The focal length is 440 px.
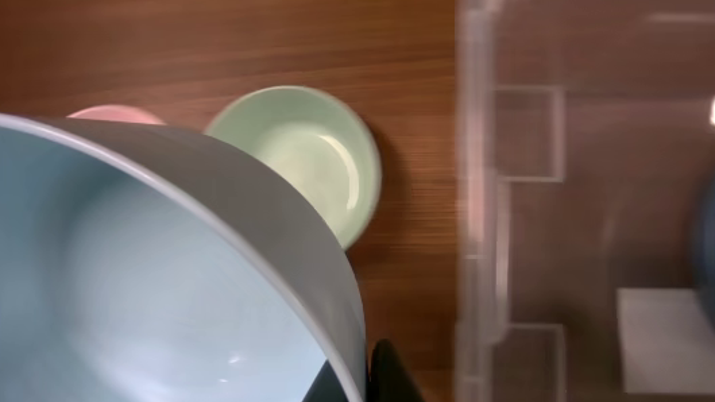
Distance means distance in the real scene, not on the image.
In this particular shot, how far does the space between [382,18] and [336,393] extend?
31.4 centimetres

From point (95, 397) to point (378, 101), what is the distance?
256mm

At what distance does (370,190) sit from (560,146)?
5.57 inches

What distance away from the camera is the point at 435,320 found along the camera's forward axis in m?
0.310

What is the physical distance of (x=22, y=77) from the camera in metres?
0.351

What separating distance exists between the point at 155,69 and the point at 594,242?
1.155 ft

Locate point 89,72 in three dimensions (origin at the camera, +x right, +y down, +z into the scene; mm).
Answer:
(-210, -101, 347)

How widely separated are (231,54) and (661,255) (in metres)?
0.348

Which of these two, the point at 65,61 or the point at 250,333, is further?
the point at 65,61

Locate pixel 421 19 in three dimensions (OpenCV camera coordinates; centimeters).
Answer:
(4.9, -13.7, 33.0)

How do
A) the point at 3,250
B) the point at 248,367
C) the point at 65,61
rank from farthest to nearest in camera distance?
the point at 65,61
the point at 248,367
the point at 3,250

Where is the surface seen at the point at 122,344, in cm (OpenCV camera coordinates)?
(-6.9, 4.2, 12.9)

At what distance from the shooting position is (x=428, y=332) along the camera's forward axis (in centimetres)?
30.9

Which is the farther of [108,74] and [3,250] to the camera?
[108,74]

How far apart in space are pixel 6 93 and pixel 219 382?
1.151 ft

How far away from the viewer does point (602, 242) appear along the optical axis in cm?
30.4

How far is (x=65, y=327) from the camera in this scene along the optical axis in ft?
0.414

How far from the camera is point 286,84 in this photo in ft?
1.093

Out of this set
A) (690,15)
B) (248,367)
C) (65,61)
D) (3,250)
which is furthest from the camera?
(65,61)

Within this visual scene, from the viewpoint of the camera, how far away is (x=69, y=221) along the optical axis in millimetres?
116

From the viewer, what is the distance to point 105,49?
1.141ft

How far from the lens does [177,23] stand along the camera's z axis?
1.132 ft

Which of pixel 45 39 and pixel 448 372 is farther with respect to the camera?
pixel 45 39
